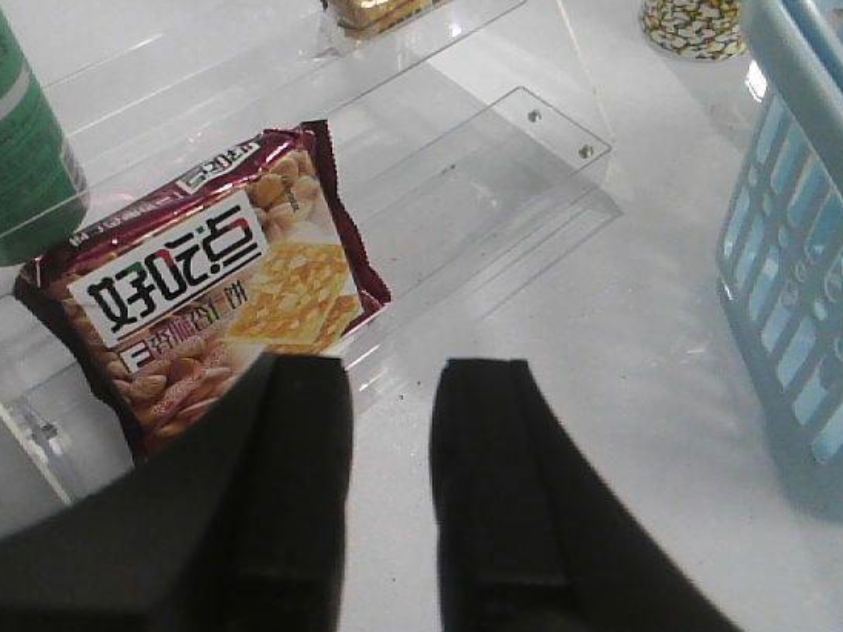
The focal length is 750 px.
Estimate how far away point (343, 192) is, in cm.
48.9
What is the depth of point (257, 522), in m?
0.078
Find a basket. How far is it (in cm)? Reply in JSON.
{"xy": [803, 237], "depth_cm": 31.9}
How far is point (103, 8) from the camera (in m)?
0.627
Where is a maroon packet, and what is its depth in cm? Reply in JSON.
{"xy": [236, 262], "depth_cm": 33.3}
